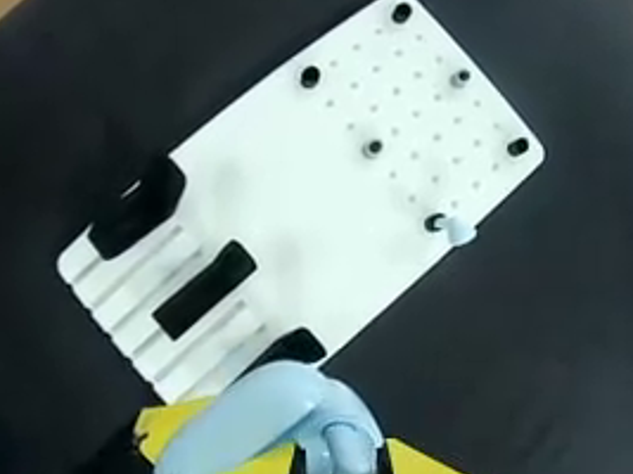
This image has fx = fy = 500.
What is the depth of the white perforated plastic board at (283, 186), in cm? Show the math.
Actual size ≈ 15.8 cm
Opposite edges: (225, 111), (380, 312)
Size in the image = √((380 - 225)² + (312 - 111)²) = 254 px
Distance = focal length × actual size / size in the image = 500 × 15.8 / 254 = 31.1 cm
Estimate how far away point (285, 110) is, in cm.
29.9
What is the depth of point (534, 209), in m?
0.332
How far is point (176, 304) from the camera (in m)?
0.265
